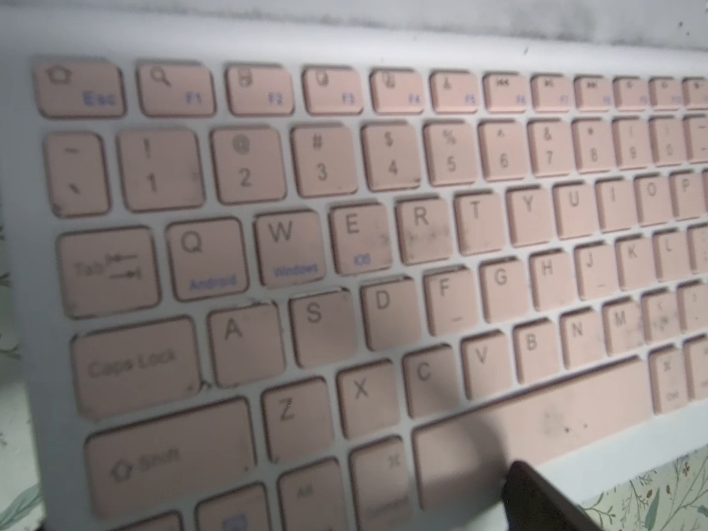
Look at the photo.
Input: Is the point at (x=204, y=527) farther from the camera than the point at (x=629, y=254)? Yes or no?
Output: No
Input: From where the camera sits, does the point at (x=522, y=359) lie nearer than the point at (x=114, y=81)? Yes or no?
Output: No
Input: Please identify which of the point at (x=137, y=252) and the point at (x=685, y=215) is nearest the camera.
Output: point at (x=137, y=252)
